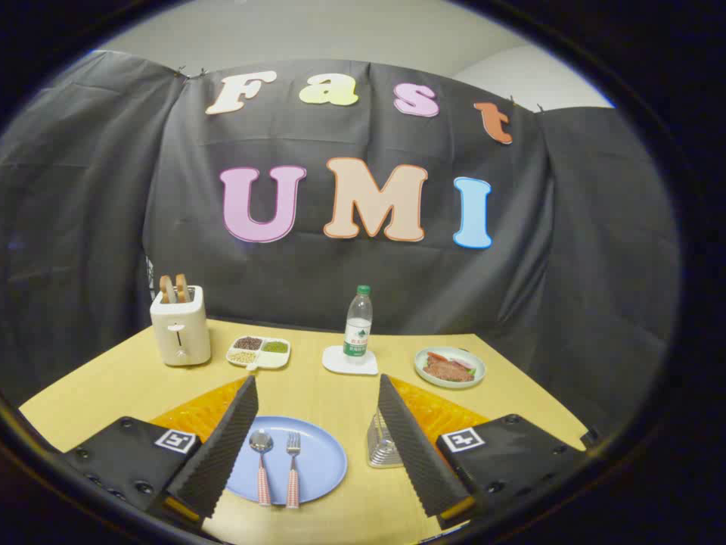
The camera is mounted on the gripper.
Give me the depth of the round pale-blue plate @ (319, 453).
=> roughly 28.2 cm
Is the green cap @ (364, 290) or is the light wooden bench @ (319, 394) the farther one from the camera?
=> the green cap
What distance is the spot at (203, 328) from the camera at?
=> roughly 47.5 cm
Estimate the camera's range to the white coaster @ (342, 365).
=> roughly 58.7 cm
